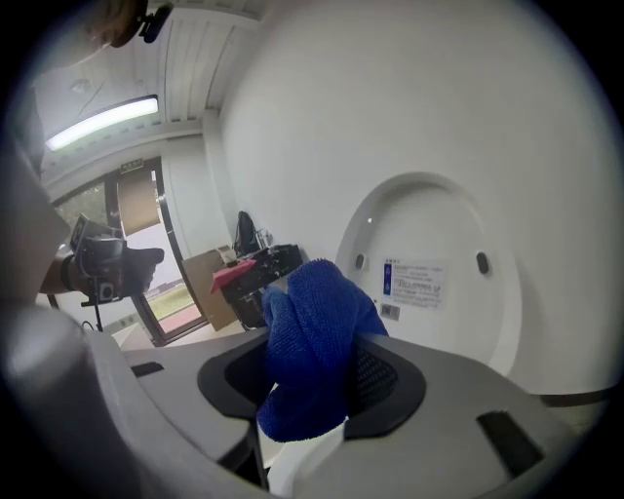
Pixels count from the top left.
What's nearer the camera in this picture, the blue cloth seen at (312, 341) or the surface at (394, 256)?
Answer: the blue cloth seen at (312, 341)
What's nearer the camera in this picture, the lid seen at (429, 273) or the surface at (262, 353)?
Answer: the surface at (262, 353)
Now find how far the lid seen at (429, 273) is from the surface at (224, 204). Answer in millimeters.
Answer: 1705 mm
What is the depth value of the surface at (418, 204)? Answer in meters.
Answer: 0.240 m
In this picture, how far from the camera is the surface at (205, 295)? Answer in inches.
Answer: 57.7 in
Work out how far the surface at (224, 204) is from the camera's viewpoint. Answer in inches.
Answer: 54.4 in
